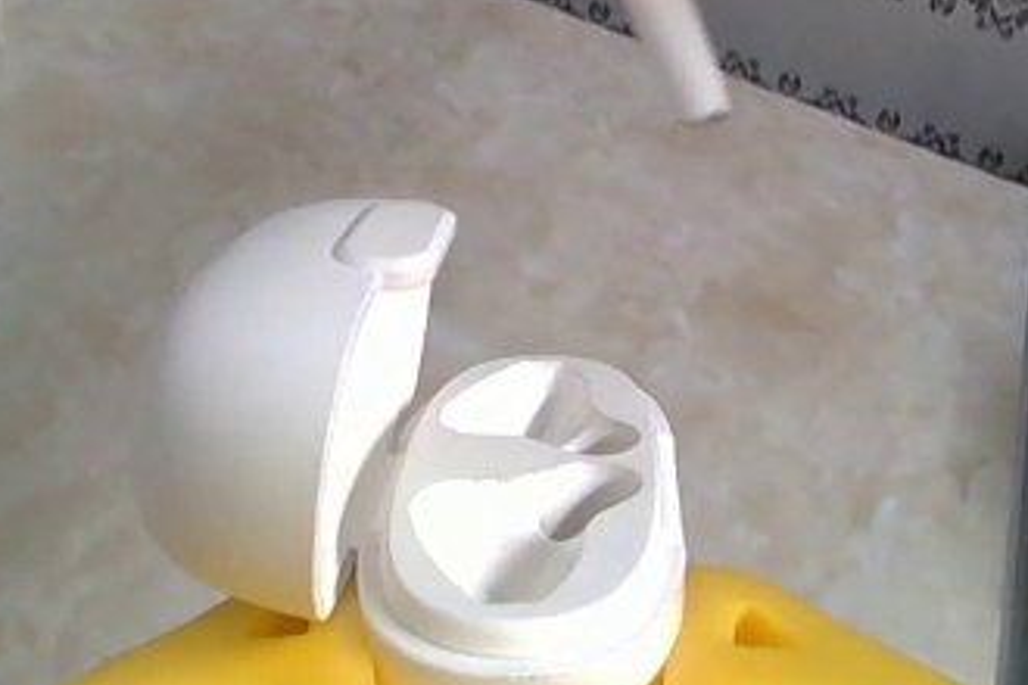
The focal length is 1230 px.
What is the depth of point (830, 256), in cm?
53.6
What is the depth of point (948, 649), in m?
0.391
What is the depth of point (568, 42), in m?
0.636
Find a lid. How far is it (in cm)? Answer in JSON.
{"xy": [294, 344], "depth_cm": 7.2}
